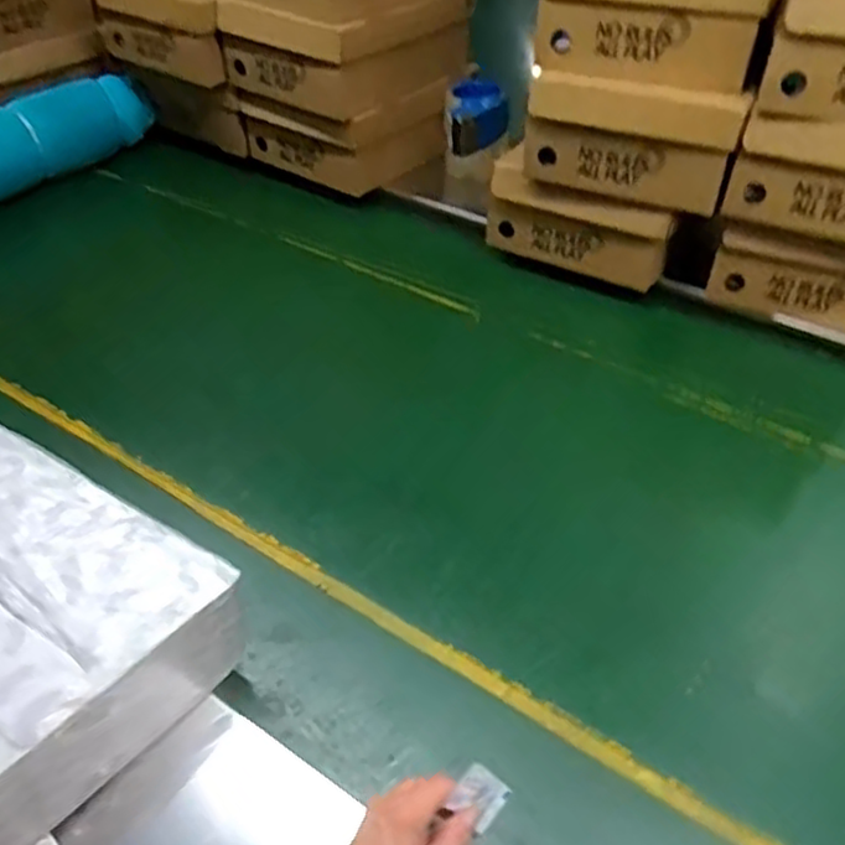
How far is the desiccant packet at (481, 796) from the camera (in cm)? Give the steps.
Edge pixels: (483, 765), (448, 812)
Actual size ≈ 3.8 cm
Size in pixels = sqrt((483 - 448)^2 + (812 - 765)^2) = 59 px
Focal length ≈ 830 px
Depth = focal length * actual size / size in pixels = 830 * 3.8 / 59 = 53.5 cm
